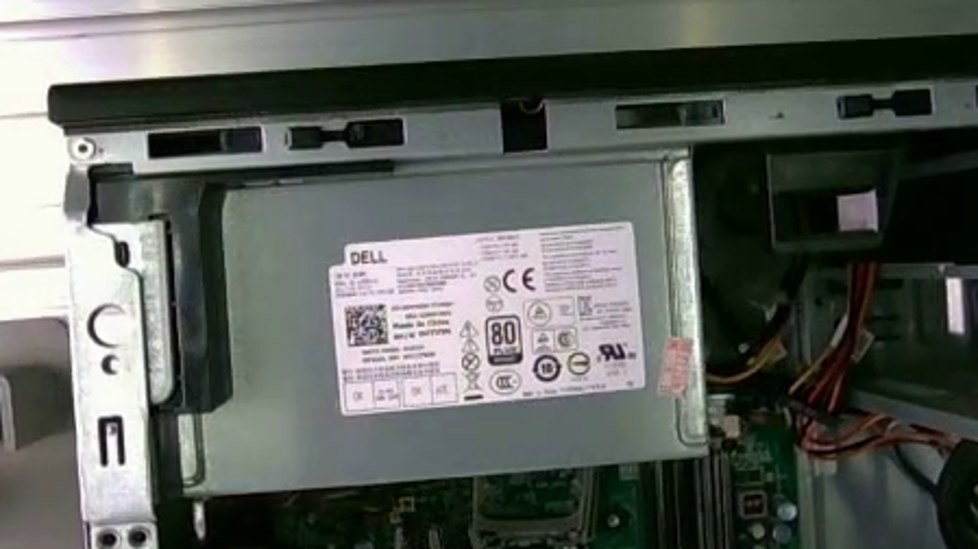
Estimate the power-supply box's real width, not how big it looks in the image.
75 millimeters
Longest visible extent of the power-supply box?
117 millimeters
